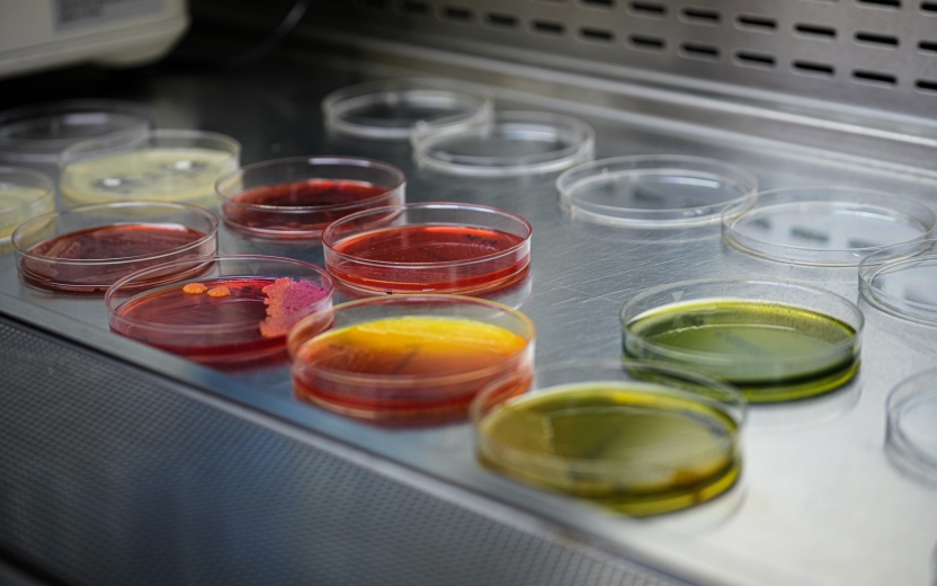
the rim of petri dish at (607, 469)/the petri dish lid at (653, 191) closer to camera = the rim of petri dish
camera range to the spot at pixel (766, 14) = 34 inches
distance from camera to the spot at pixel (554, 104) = 38 inches
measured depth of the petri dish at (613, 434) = 22 inches
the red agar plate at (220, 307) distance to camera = 27 inches
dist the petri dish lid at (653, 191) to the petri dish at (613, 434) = 11 inches
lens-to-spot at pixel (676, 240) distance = 30 inches
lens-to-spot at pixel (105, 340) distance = 26 inches
